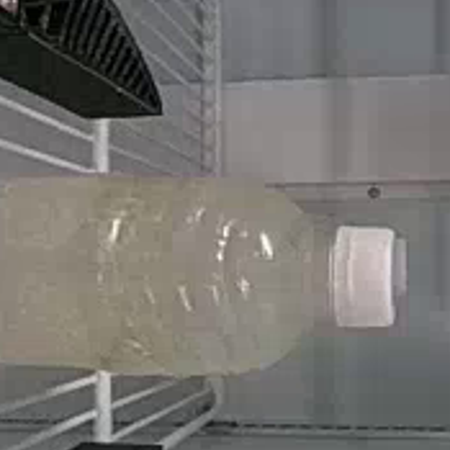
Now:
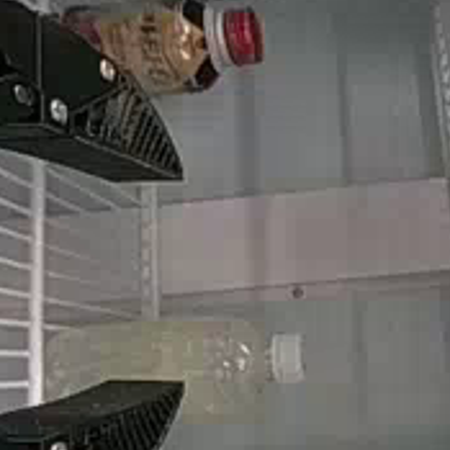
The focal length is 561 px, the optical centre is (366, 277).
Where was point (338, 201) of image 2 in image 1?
[429, 90]
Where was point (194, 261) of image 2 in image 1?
[260, 149]
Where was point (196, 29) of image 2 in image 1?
out of view
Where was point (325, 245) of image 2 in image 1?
[411, 141]
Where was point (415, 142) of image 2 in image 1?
out of view
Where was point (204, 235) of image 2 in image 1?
[273, 120]
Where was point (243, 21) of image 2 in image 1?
out of view
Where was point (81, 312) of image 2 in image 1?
hidden
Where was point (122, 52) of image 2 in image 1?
out of view
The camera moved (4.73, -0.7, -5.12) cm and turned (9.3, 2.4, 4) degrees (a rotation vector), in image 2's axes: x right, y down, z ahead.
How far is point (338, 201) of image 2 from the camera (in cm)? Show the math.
In image 1: (429, 90)
Lens distortion: small
With the camera's turn undone = (429, 90) rotated by (-9.3, -2.4, -4) degrees = (394, 184)
Shift in x = 394 - 338 = 56 px
Pixels from centre = 394 - 366 = 28 px
Depth = (focal length * move right - pixels from centre * move ahead) / shift = (561 * 4.73 - 28 * (-5.12)) / 56 = (2653.53 - (-143.36)) / 56 = 2796.89 / 56 = 49.9 cm
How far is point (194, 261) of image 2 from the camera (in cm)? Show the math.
In image 1: (260, 149)
Lens distortion: small
With the camera's turn undone = (260, 149) rotated by (-9.3, -2.4, -4) degrees = (233, 250)
Shift in x = 233 - 194 = 39 px
Pixels from centre = 233 - 366 = -133 px
Depth = (focal length * move right - pixels from centre * move ahead) / shift = (561 * 4.73 - (-133) * (-5.12)) / 39 = (2653.53 - 680.96) / 39 = 1972.57 / 39 = 50.6 cm
